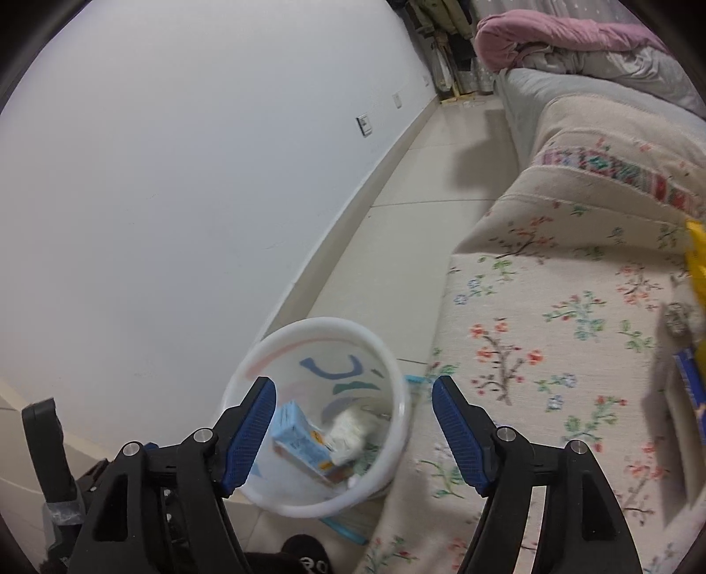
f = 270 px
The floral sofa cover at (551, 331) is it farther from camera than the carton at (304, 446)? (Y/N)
N
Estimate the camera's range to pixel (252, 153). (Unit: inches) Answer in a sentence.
Pixel (252, 153) lies at roughly 21 inches from the camera.
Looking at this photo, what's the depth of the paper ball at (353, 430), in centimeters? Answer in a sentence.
Looking through the camera, the paper ball at (353, 430) is about 28 centimeters away.
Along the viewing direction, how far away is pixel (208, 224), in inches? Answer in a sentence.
Seen from the camera, pixel (208, 224) lies at a depth of 19 inches.
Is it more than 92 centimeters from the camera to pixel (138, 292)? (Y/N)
N
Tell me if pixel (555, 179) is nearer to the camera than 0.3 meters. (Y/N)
Y
